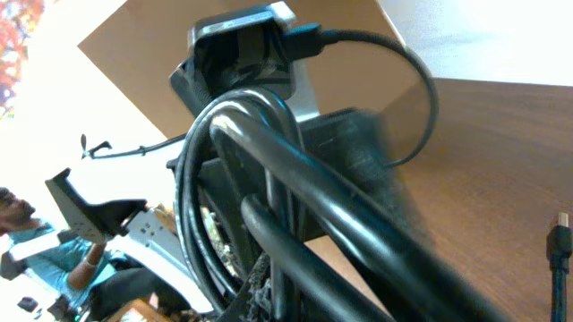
Of the pair the point at (431, 149) and the point at (388, 130), the one farther out is the point at (388, 130).
Along the camera's viewing axis, the point at (124, 59) is ninety centimetres out.
The distance from the point at (388, 130) to the point at (56, 105) is two hundred seventy-five centimetres.
The real-world distance between the point at (478, 263) and the point at (32, 179) is approximately three hundred thirty-three centimetres.
The z-distance from the camera to the point at (32, 179) is two hundred fifty-eight centimetres.
